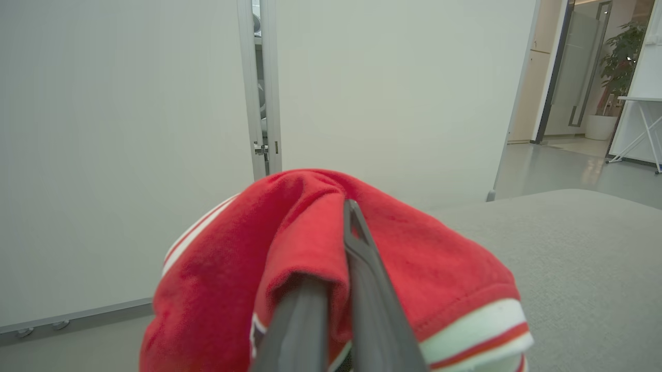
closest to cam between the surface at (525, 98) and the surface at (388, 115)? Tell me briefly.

the surface at (388, 115)

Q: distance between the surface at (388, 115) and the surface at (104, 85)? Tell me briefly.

About 69.5 cm apart.

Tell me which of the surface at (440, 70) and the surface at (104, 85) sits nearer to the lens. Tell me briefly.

The surface at (104, 85), by the look of it.

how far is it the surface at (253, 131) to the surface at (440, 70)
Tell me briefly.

Estimated: 59.1 cm.

